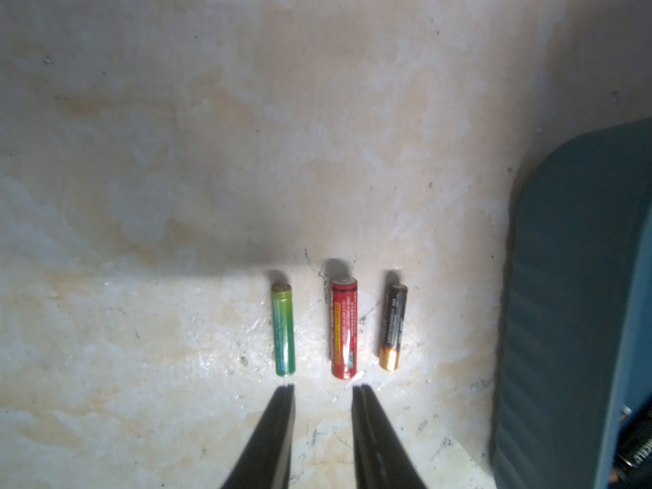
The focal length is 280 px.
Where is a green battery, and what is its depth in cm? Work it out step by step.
Pixel: (283, 332)
Edge pixels: (281, 282), (285, 376)
Size in pixels = sqrt((285 - 281)^2 + (376 - 282)^2) = 94 px
Actual size ≈ 4.4 cm
Distance from the camera = focal length * actual size / size in pixels = 280 * 4.4 / 94 = 13.1 cm
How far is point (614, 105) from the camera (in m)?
0.147
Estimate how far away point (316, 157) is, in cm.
12.9
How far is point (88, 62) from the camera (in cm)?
11.0
